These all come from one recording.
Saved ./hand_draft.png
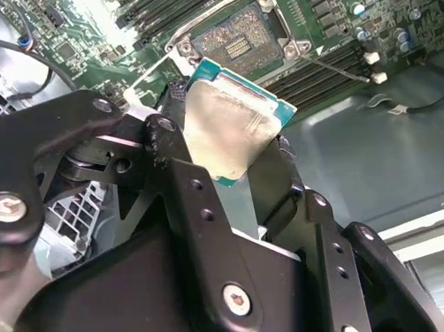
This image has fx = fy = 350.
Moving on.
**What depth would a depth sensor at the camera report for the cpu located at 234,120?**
Roughly 14.3 centimetres from the viewpoint.

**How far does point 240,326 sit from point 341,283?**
~3.4 centimetres

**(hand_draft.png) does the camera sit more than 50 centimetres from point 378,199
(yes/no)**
no

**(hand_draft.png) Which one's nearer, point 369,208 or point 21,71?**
Going with point 369,208.

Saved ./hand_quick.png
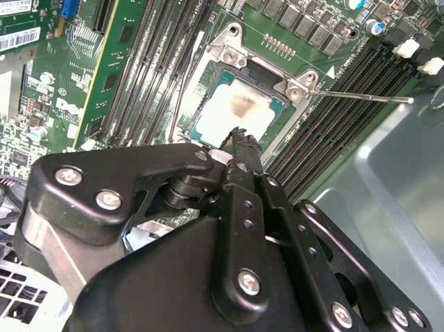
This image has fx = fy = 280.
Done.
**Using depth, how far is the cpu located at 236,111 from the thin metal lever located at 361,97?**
I get 8.0 centimetres.

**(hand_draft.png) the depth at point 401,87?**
I'd say 28.9 centimetres.

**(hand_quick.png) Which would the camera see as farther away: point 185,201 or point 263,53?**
The farther one is point 263,53.

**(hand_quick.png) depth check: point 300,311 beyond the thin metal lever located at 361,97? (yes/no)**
no

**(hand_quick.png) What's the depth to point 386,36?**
14.6 centimetres, roughly.

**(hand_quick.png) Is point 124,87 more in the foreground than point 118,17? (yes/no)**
no

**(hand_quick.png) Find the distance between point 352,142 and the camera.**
Approximately 19.6 centimetres.

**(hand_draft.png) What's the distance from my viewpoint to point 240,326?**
Somewhere near 5.9 centimetres.

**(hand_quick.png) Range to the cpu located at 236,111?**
Roughly 17.9 centimetres from the viewpoint.

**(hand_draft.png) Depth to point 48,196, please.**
Maybe 9.1 centimetres.

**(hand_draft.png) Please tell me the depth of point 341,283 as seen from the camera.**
That's 8.3 centimetres.

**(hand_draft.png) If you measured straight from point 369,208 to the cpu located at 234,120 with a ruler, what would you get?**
Estimated: 13.1 centimetres.

